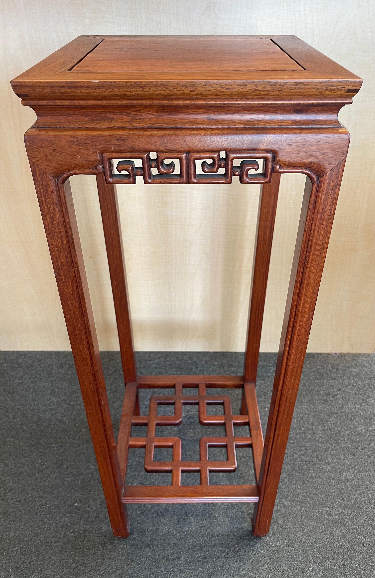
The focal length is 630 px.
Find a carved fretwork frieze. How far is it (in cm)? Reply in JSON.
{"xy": [188, 167], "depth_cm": 69.7}
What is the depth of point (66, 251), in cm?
74.8
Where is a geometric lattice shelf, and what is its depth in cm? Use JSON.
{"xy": [175, 441], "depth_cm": 113.8}
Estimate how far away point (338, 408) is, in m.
1.329
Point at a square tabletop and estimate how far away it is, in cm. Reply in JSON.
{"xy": [185, 70], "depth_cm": 69.6}
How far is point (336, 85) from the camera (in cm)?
64.7
